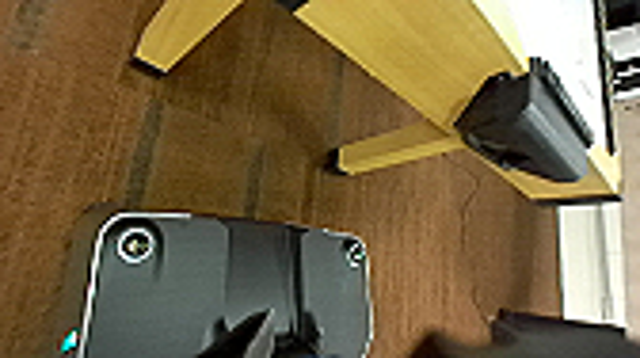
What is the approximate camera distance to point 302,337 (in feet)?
2.53

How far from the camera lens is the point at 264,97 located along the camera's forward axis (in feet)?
3.70

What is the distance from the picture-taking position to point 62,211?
0.75 meters

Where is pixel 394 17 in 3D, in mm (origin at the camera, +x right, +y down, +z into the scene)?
(73, -158, 337)

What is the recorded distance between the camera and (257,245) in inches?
30.50

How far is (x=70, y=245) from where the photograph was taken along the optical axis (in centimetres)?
75.5

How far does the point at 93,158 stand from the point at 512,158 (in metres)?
0.85

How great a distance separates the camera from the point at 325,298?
32.87 inches

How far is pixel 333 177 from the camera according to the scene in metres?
1.28

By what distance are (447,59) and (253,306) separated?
613 mm

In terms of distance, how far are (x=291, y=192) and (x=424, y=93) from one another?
0.76 metres

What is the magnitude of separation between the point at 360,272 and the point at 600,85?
2.340ft

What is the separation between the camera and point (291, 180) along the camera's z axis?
1.16 metres

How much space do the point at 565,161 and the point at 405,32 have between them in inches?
11.26

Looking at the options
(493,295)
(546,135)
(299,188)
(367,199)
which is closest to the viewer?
(546,135)

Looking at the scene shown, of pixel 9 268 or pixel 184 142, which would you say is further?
pixel 184 142

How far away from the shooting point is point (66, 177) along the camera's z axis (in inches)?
30.13

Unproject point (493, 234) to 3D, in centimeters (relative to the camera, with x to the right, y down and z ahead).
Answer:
(104.3, 33.2, 207.7)

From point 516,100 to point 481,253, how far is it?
180.4 centimetres

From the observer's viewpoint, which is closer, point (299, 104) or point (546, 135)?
point (546, 135)

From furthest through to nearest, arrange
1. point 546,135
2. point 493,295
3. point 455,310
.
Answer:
point 493,295 → point 455,310 → point 546,135

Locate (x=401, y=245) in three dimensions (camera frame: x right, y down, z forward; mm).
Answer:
(355, 288, 1496)

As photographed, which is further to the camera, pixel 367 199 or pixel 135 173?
pixel 367 199
